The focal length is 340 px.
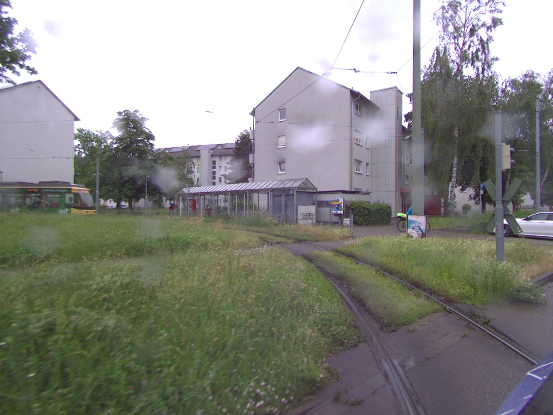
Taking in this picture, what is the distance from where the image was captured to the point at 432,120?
2306cm

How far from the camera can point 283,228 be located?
1857 centimetres

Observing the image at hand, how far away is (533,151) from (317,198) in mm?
22082

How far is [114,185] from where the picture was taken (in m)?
39.4

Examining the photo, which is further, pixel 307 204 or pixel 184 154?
pixel 184 154

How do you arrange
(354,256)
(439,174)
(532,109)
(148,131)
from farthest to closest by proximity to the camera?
1. (148,131)
2. (532,109)
3. (439,174)
4. (354,256)

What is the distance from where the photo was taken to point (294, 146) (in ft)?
113

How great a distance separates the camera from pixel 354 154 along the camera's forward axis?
31966mm

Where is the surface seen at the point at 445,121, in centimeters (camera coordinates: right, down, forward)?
(1144, -560, 2367)

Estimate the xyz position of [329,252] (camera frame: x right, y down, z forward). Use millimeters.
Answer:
(1586, 1306, 10381)

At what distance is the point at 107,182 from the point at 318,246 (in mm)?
33811

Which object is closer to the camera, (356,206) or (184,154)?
(356,206)

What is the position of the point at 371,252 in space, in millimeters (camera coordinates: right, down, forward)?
(2778, 1253, 10139)

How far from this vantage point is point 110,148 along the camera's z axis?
39.0m

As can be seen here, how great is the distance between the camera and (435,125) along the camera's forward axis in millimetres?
23469

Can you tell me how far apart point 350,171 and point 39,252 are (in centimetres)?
2636

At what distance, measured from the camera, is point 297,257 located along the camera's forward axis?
8942 mm

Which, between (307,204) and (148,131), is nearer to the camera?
(307,204)

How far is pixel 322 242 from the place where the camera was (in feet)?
47.0

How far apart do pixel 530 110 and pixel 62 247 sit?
37.1 metres

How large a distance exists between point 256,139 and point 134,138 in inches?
687

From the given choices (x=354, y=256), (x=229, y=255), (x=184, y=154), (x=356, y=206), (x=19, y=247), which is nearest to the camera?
(x=229, y=255)

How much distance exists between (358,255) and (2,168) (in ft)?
156
